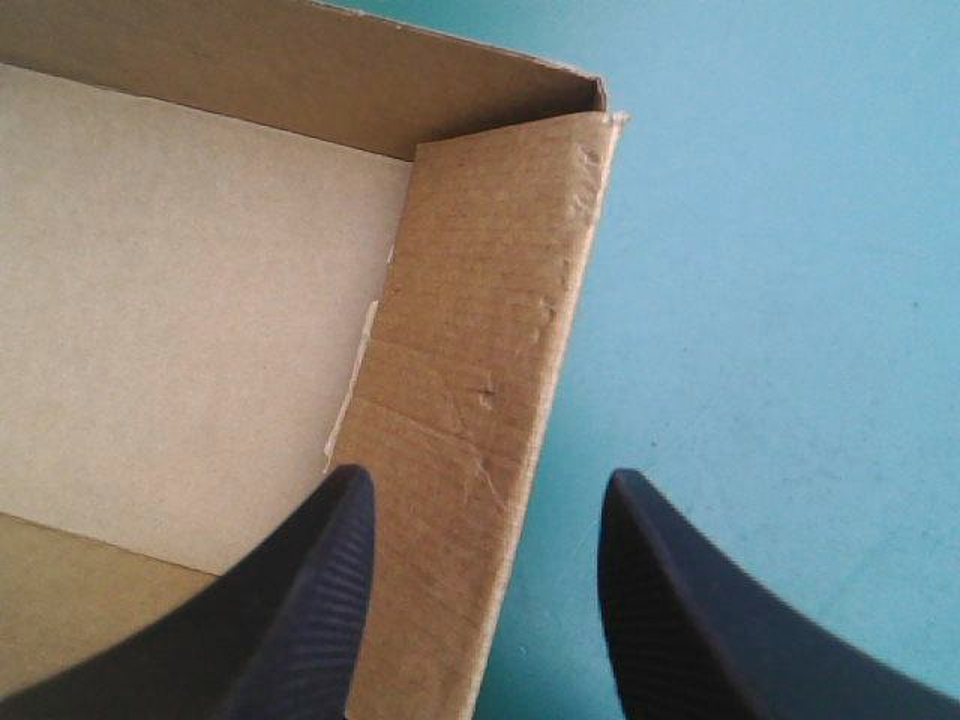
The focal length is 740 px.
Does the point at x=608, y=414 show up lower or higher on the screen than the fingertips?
higher
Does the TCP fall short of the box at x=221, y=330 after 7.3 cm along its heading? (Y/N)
Y
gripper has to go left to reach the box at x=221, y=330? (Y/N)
Y
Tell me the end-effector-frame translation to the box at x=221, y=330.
10.3 cm to the left, 3.3 cm down and 17.1 cm forward
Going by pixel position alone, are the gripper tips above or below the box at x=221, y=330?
below
